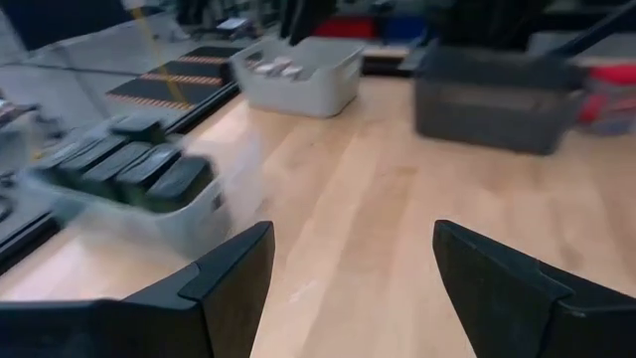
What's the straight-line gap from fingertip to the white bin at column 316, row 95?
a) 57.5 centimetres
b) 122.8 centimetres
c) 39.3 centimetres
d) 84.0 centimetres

c

